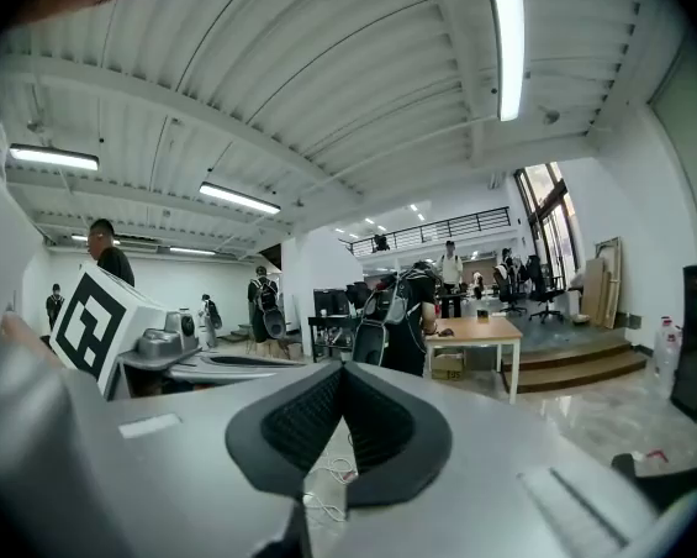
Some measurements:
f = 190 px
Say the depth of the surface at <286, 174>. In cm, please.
223.8 centimeters

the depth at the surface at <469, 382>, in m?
1.829 meters

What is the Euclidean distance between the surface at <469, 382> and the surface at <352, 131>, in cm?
309.5 centimeters

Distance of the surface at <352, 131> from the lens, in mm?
1613 millimeters

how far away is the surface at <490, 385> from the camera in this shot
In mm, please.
1627 millimeters

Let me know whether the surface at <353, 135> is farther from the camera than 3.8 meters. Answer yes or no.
No

